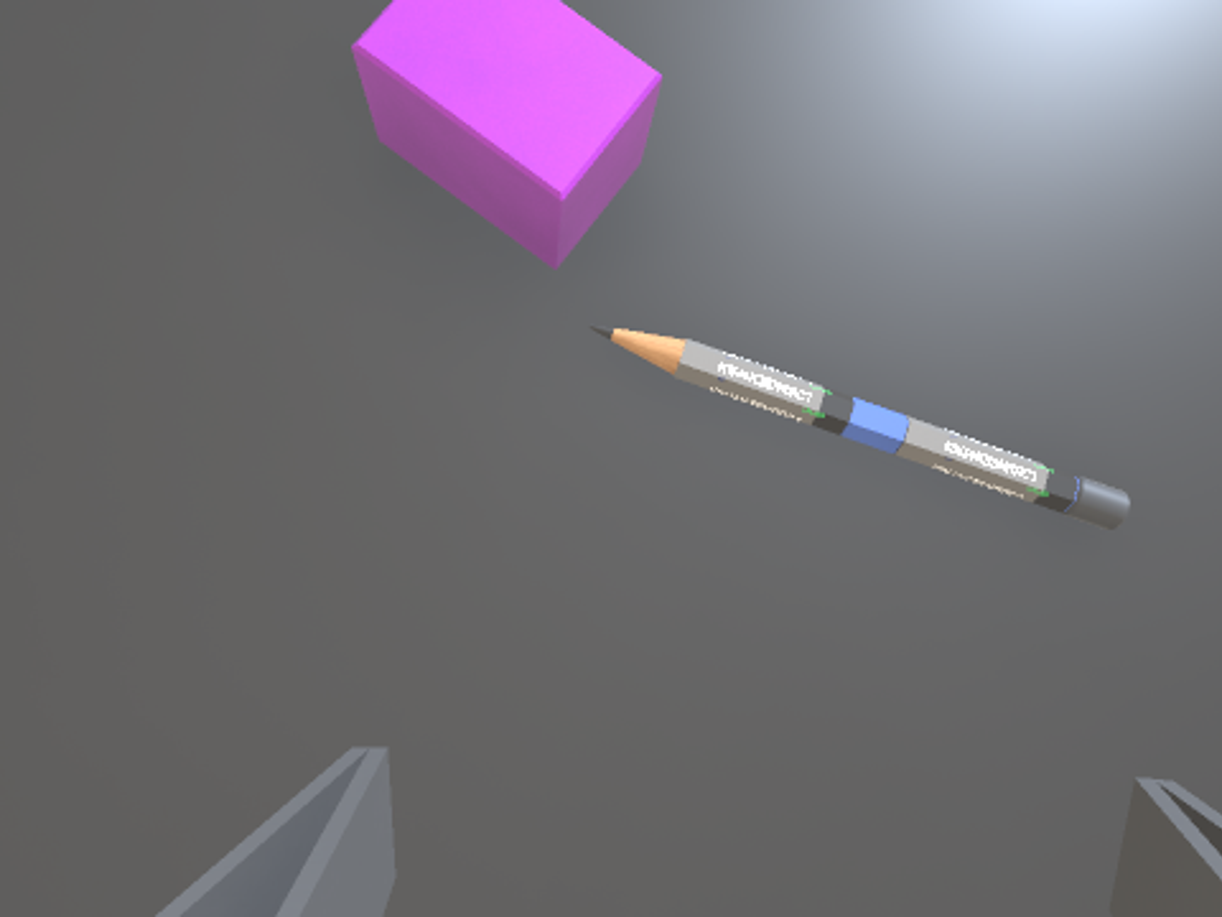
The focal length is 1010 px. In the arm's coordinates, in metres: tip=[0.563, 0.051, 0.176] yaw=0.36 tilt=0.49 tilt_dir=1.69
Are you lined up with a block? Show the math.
Block: at (510, 110)
Going straight down, the gripper lands at: (618, 709)
Error right in the picture ≈ -0.030 m
Error up in the picture ≈ 0.119 m
Picture right, in the arm's axes = (cos(yaw), sin(yaw)) = (cos(0.36), sin(0.36)) = (0.936, 0.352)
Picture up, in the arm's axes = (-sin(yaw), cos(yaw)) = (-0.352, 0.936)
Move = error right × picture right + error up × picture up = -0.030 × (0.936, 0.352) + 0.119 × (-0.352, 0.936) = (-0.070, 0.101) m
Target = tip + move = (0.563, 0.051) + (-0.070, 0.101) = (0.493, 0.152) m
Distance to move = √((-0.070)² + 0.101²) = 0.123 m
Lined up (within 0.02 m)? 0.123 ≥ 0.02, so no
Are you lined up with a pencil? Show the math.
Pencil: at (879, 426)
Going straight down, the gripper lands at: (618, 709)
Error right in the picture ≈ 0.058 m
Error up in the picture ≈ 0.066 m
Picture right, in the arm's axes = (cos(yaw), sin(yaw)) = (cos(0.36), sin(0.36)) = (0.936, 0.352)
Picture up, in the arm's axes = (-sin(yaw), cos(yaw)) = (-0.352, 0.936)
Move = error right × picture right + error up × picture up = 0.058 × (0.936, 0.352) + 0.066 × (-0.352, 0.936) = (0.031, 0.082) m
Target = tip + move = (0.563, 0.051) + (0.031, 0.082) = (0.594, 0.133) m
Distance to move = √(0.031² + 0.082²) = 0.088 m
Lined up (within 0.02 m)? 0.088 ≥ 0.02, so no
